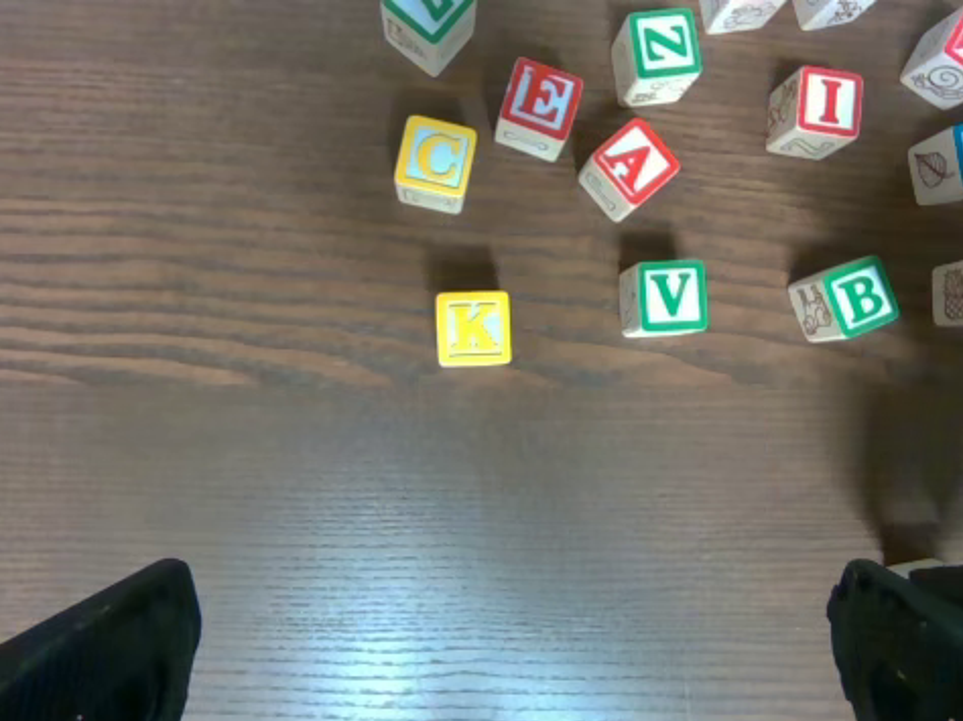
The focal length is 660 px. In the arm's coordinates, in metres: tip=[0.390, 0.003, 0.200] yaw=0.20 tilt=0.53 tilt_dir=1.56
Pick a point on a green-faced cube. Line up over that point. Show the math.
Green-faced cube: pixel (663, 285)
Going straight down, the gripper lands at: (450, 465)
Error right in the image ≈ 0.088 m
Error up in the image ≈ 0.079 m
Image right, in the arm's axes = (cos(yaw), sin(yaw)) = (cos(0.20), sin(0.20)) = (0.980, 0.199)
Image up, in the arm's axes = (-sin(yaw), cos(yaw)) = (-0.199, 0.980)
Move = error right × image right + error up × image up = 0.088 × (0.980, 0.199) + 0.079 × (-0.199, 0.980) = (0.071, 0.095) m
Target = tip + move = (0.390, 0.003) + (0.071, 0.095) = (0.461, 0.098) m
Length of the move = √(0.071² + 0.095²) = 0.119 m
Lined up to begin with (within 0.02 m)? 0.119 ≥ 0.02, so no
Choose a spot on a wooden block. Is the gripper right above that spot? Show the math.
Wooden block: pixel (813, 114)
Going straight down, the gripper lands at: (450, 465)
Error right in the image ≈ 0.158 m
Error up in the image ≈ 0.158 m
Image right, in the arm's axes = (cos(yaw), sin(yaw)) = (cos(0.20), sin(0.20)) = (0.980, 0.199)
Image up, in the arm's axes = (-sin(yaw), cos(yaw)) = (-0.199, 0.980)
Move = error right × image right + error up × image up = 0.158 × (0.980, 0.199) + 0.158 × (-0.199, 0.980) = (0.123, 0.186) m
Target = tip + move = (0.390, 0.003) + (0.123, 0.186) = (0.513, 0.189) m
Length of the move = √(0.123² + 0.186²) = 0.223 m
Lined up (within 0.02 m)? 0.223 ≥ 0.02, so no
